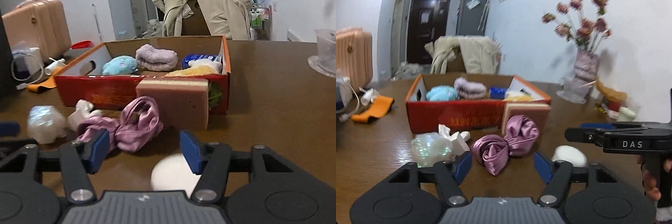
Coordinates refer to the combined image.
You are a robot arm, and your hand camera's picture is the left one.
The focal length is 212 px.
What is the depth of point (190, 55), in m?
0.50
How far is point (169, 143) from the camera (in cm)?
28.4
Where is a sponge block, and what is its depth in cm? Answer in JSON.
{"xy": [173, 103], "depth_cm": 28.9}
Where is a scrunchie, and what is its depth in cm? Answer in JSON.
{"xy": [133, 125], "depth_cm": 27.6}
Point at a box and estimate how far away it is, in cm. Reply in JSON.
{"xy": [116, 89], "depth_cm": 35.6}
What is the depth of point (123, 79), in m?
0.34
